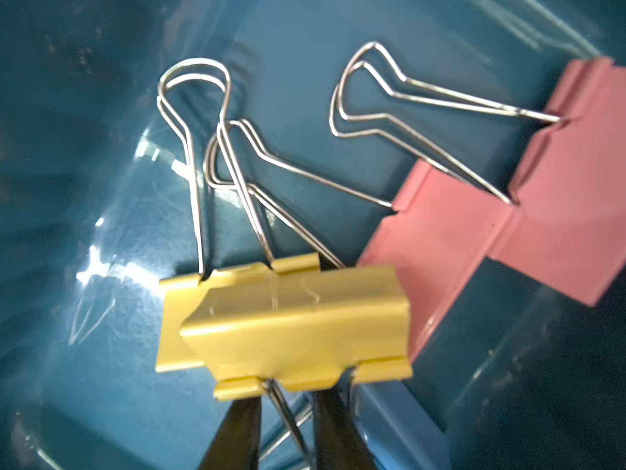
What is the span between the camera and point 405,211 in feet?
0.285

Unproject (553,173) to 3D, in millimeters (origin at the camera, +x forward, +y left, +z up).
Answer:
(82, -61, 15)

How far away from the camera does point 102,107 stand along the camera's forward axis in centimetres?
7.4

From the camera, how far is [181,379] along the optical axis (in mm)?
107

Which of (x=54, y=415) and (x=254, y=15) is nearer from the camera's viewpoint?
(x=254, y=15)

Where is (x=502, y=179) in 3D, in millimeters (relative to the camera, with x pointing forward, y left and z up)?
(92, -54, 15)

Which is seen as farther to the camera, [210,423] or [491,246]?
[210,423]

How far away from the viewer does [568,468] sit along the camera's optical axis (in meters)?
0.087

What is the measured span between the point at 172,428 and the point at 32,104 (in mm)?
108

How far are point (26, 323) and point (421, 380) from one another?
129 millimetres

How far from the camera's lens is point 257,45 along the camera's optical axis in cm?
8.2

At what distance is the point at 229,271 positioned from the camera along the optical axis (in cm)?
9.2

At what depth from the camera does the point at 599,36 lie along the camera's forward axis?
0.082m

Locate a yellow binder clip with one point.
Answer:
(287, 328)

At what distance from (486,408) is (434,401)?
0.051 ft

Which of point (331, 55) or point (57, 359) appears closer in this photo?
point (331, 55)

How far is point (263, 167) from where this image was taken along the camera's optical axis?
90mm

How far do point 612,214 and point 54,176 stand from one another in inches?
5.38
